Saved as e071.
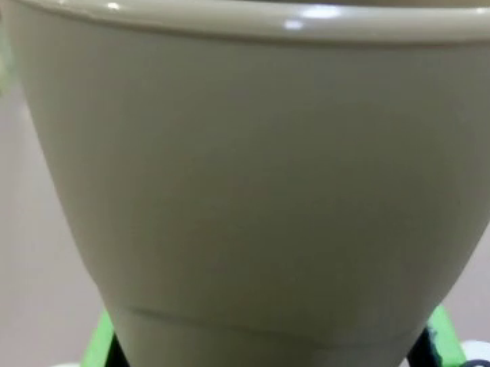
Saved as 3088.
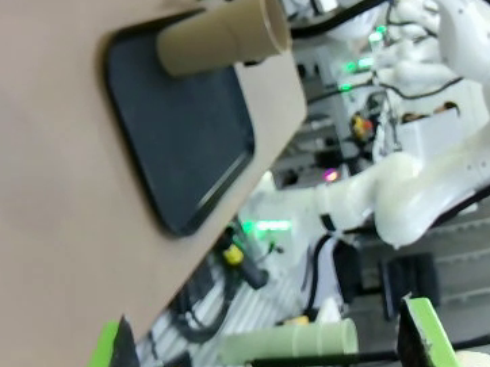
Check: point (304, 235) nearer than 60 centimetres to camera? No.
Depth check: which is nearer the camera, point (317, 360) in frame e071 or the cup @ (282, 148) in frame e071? The cup @ (282, 148) in frame e071.
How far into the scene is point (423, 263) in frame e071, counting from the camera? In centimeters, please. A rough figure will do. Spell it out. Seven centimetres.
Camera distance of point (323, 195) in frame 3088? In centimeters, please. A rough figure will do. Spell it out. One hundred seven centimetres.
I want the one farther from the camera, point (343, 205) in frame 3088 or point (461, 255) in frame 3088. Point (461, 255) in frame 3088.
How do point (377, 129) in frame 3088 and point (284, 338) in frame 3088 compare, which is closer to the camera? Point (284, 338) in frame 3088.
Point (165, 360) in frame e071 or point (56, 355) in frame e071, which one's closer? Point (165, 360) in frame e071.
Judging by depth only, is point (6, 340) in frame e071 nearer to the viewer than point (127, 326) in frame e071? No.
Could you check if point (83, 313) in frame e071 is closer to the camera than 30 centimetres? Yes.
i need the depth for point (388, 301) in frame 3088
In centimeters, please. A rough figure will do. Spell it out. Three hundred nine centimetres.
